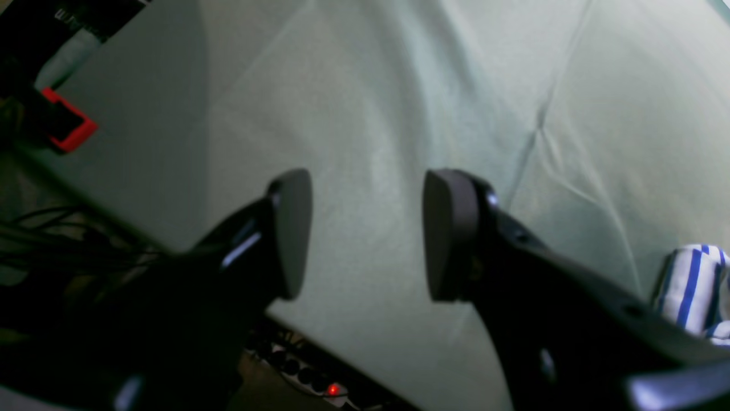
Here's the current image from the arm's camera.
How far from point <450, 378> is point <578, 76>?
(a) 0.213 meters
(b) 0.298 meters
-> (b) 0.298 meters
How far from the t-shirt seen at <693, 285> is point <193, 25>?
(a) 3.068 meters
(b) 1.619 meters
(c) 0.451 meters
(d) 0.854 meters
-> (c) 0.451 meters
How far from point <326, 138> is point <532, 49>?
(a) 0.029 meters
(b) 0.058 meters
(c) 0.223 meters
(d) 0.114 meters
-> (c) 0.223 meters
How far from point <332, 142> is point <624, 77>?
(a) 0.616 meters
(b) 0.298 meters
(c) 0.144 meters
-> (b) 0.298 meters
